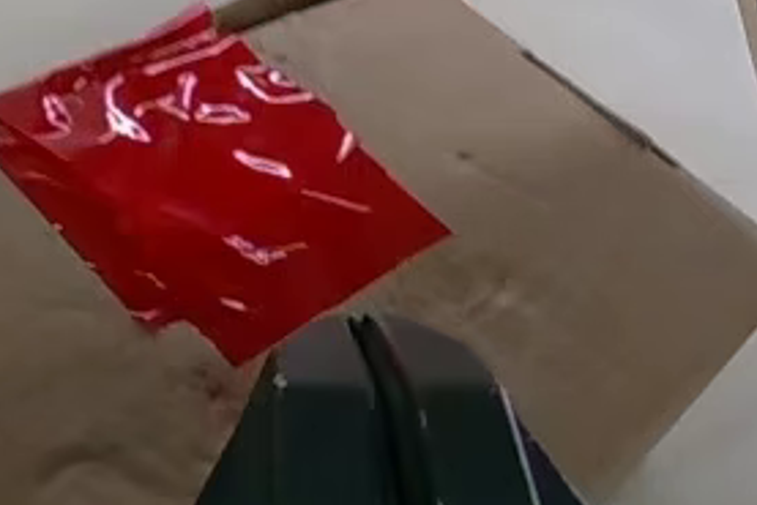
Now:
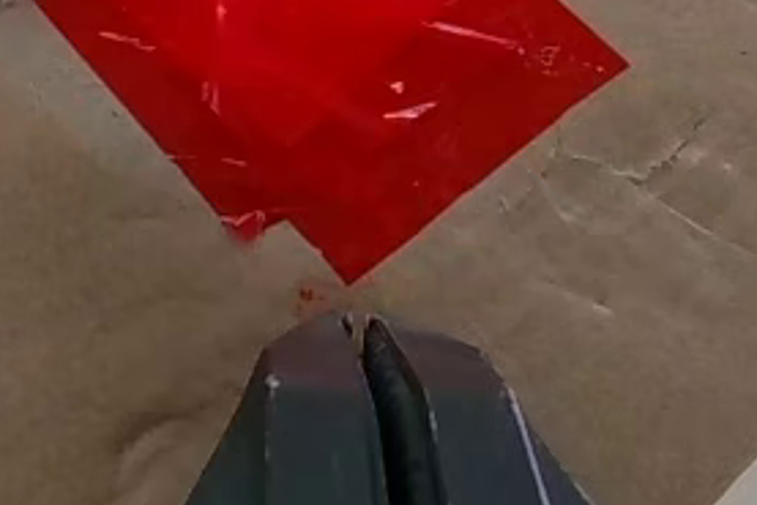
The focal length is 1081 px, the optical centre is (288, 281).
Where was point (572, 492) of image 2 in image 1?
on the gripper
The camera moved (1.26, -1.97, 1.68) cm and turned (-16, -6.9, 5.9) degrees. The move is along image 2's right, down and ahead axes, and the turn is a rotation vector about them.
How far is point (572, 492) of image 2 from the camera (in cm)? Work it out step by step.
Match in image 1: it moves with the camera, so can't triangulate
Depth by eye ≈ 7.1 cm
